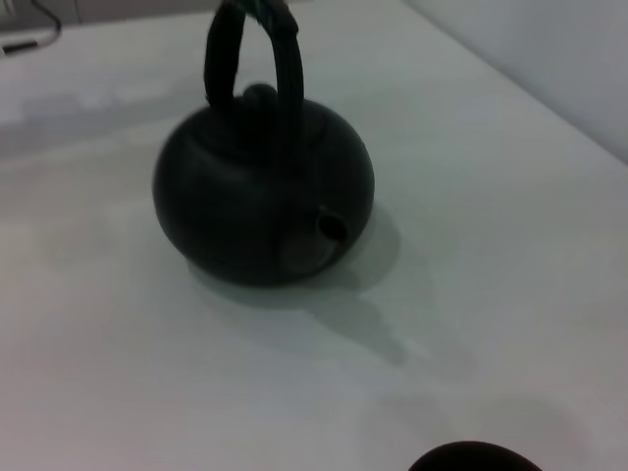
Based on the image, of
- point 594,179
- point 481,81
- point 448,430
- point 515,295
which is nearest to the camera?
point 448,430

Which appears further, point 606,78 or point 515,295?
point 606,78

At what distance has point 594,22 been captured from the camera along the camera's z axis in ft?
1.49

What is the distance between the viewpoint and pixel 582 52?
0.47m

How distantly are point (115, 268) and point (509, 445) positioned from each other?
0.25 meters

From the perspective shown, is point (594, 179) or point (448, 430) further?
point (594, 179)

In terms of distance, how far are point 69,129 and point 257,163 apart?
0.916 feet

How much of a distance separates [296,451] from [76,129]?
0.35 meters

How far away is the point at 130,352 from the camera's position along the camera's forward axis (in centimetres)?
31.9

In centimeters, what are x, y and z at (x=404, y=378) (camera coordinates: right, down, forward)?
(4.3, 7.2, 30.5)

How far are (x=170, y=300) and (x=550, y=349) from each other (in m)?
0.21

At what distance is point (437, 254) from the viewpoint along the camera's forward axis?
37.7cm

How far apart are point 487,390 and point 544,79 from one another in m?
0.33

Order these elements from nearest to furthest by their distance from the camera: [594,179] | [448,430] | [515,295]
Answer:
[448,430], [515,295], [594,179]

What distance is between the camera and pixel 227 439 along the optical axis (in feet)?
0.92

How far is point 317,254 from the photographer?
291 mm

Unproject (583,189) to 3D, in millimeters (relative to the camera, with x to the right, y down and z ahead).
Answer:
(188, -34, 429)

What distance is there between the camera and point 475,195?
425mm

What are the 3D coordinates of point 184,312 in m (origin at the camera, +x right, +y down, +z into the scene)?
(-0.078, 0.043, 0.341)

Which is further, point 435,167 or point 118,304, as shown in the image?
point 435,167

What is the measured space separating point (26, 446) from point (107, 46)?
18.64 inches

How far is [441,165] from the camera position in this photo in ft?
1.50

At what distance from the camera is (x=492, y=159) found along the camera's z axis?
46.1cm
